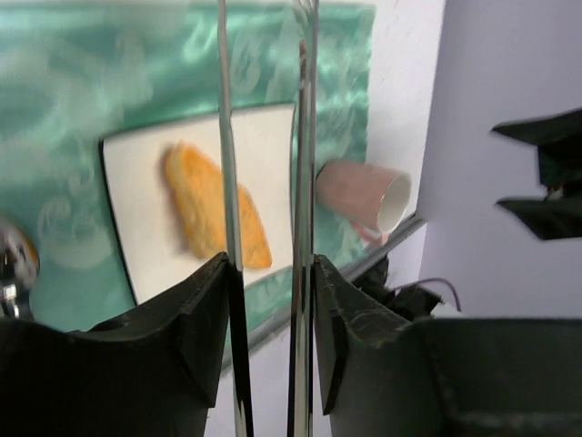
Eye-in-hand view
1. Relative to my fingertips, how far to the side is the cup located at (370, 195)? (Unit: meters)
Looks like 0.109 m right.
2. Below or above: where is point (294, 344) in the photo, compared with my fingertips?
Point (294, 344) appears below the fingertips in the photo.
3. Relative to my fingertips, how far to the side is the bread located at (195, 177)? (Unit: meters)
Looks like 0.072 m left.
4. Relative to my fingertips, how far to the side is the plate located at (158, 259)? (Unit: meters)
Looks like 0.116 m left.
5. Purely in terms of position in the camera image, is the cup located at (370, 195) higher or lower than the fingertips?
In the camera image, the cup located at (370, 195) appears higher than the fingertips.
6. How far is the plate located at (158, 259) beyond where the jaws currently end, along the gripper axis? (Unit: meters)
Around 0.106 m to go.
